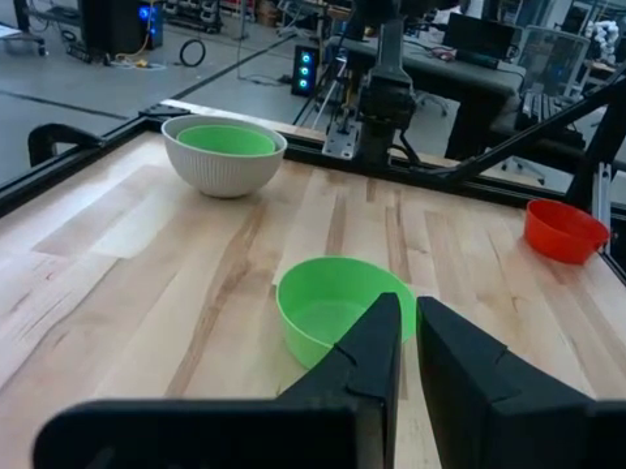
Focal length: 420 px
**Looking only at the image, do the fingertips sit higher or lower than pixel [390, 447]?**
higher

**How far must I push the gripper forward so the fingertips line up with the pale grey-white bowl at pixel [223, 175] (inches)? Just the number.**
15.2

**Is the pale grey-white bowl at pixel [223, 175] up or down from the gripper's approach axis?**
down

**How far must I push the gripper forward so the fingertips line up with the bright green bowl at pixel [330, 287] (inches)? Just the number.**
10.4

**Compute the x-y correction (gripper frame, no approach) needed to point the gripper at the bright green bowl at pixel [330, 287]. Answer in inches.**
left: 1.9 and down: 4.9

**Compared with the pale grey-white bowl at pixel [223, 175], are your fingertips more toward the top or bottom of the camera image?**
bottom

